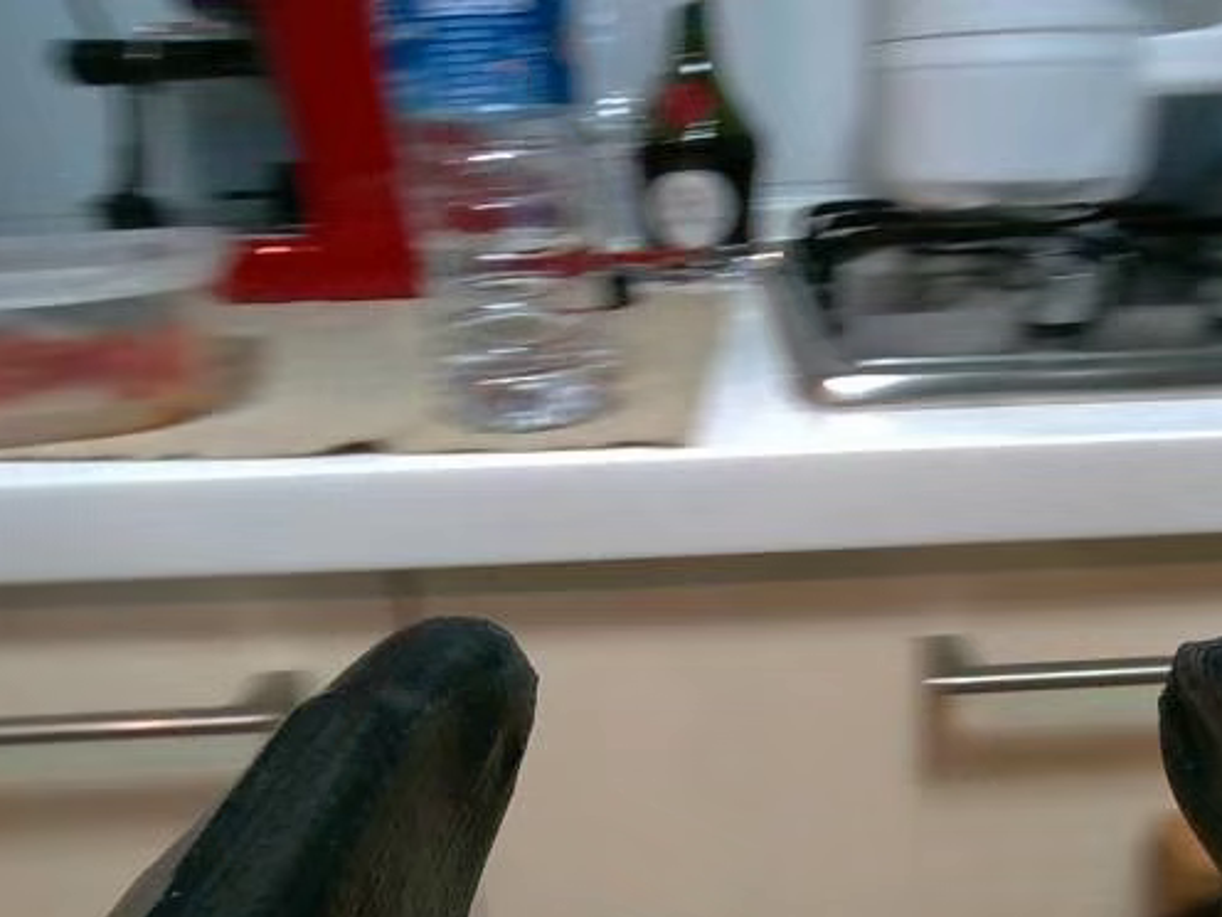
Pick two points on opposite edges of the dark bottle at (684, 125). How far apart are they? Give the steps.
True size ≈ 6.8 cm
Edge pixels: (649, 125), (745, 125)
Size in pixels = 745 − 649 = 96 px
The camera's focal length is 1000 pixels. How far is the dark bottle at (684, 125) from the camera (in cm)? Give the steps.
Depth = focal length × true size ÷ size in pixels = 1000 × 6.8 ÷ 96 = 70.8 cm
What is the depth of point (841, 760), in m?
0.384
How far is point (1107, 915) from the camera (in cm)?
42.2
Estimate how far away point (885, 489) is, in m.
0.325
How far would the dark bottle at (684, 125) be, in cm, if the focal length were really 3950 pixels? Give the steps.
Depth = focal length × true size ÷ size in pixels = 3950 × 6.8 ÷ 96 = 279.8 cm
